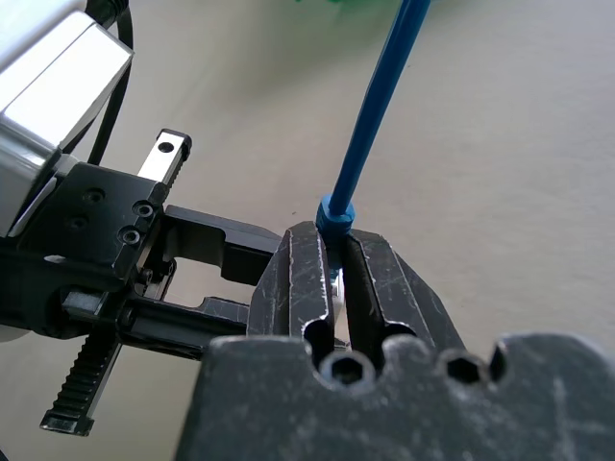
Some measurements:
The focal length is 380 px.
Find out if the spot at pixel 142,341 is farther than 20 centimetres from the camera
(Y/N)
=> N.
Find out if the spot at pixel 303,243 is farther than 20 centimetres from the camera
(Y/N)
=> N.
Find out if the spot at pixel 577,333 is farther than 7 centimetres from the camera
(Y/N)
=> Y.
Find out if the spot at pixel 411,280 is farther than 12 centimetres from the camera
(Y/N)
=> N.
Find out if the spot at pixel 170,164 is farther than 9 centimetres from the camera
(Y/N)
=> Y.
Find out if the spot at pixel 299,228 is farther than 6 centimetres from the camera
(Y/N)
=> Y.
